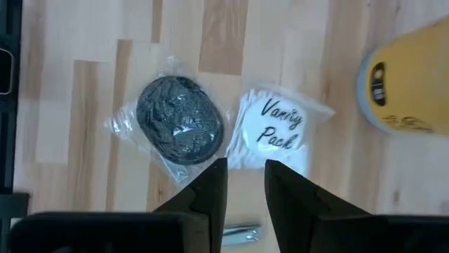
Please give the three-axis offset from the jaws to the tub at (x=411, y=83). 13.5 cm right, 2.5 cm up, 8.2 cm forward
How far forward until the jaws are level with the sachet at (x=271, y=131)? approx. 11.0 cm
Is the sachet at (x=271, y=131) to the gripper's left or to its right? right
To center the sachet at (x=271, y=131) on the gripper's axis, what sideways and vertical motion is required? 3.4 cm right, 2.6 cm down
